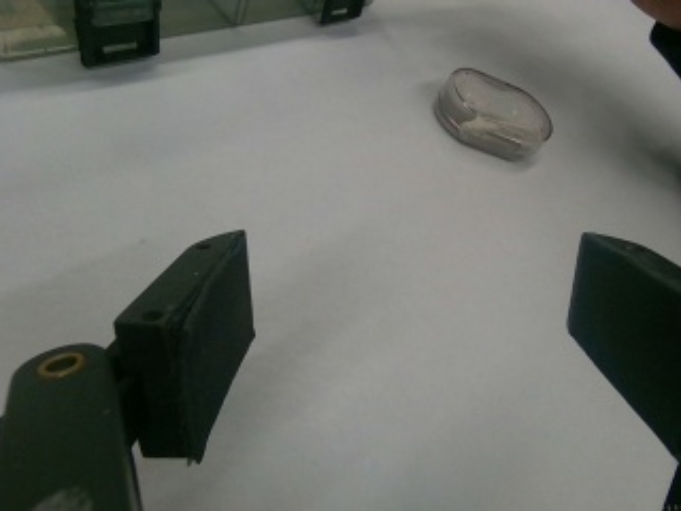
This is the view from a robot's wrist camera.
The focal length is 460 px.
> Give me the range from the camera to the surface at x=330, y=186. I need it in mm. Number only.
187
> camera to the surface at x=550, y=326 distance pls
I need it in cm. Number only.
19.3
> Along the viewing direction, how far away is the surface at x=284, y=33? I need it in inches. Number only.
8.9
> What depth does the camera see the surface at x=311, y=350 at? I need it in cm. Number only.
14.8
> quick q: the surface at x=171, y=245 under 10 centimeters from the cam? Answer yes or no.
No
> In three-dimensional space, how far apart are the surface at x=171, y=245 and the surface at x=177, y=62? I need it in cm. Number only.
8.6
